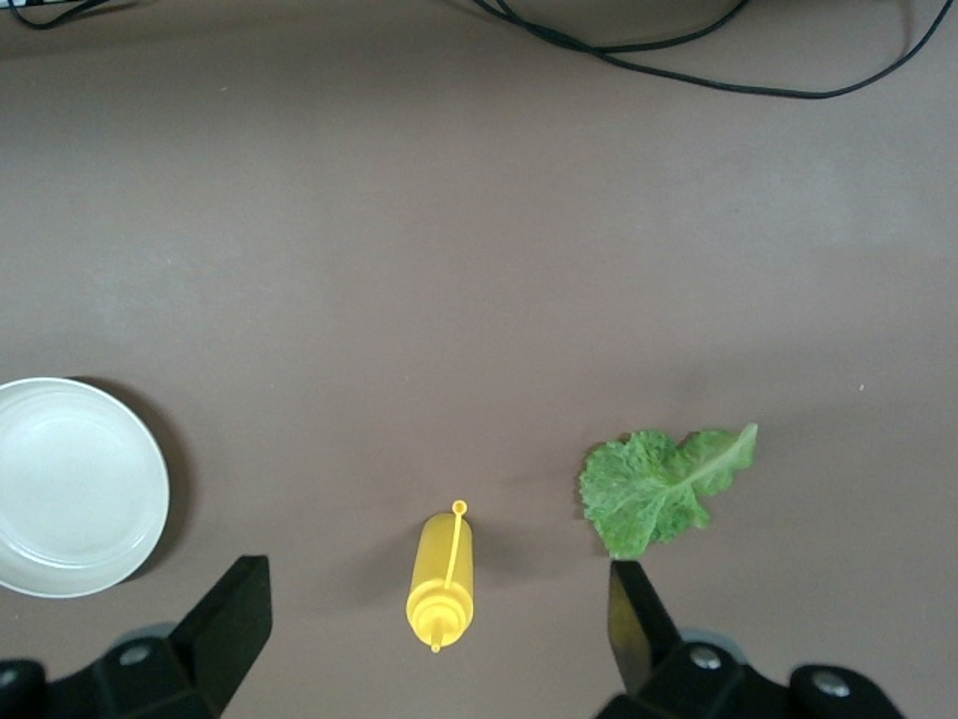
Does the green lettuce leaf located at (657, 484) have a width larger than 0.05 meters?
Yep
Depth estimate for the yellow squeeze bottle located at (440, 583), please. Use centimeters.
~41.5 centimeters
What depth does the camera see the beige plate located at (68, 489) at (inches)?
~20.6 inches
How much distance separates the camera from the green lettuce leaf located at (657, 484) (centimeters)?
~53.0 centimeters
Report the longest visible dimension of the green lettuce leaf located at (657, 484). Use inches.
~6.7 inches
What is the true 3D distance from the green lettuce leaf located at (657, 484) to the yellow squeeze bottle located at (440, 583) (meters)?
~0.228 meters
